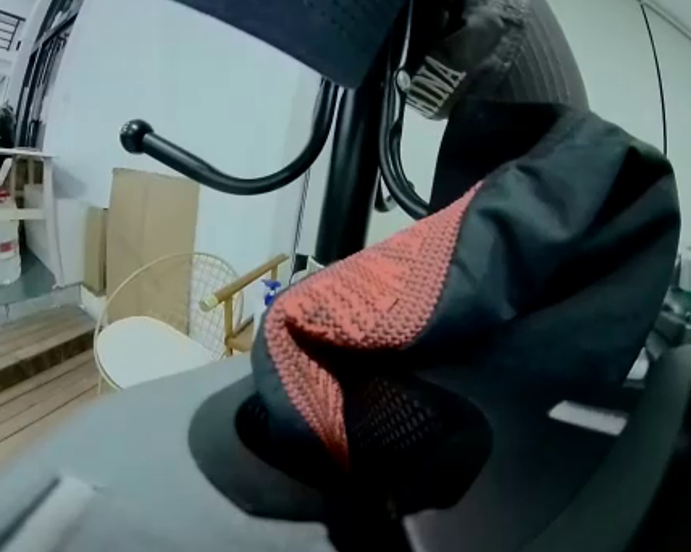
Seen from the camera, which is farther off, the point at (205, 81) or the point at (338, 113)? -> It would be the point at (205, 81).
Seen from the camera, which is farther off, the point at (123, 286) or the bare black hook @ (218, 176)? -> It would be the point at (123, 286).
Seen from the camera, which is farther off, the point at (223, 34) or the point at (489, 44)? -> It would be the point at (223, 34).
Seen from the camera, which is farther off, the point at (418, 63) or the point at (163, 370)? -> It would be the point at (163, 370).
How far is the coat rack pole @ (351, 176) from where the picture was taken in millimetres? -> 126 millimetres, roughly.
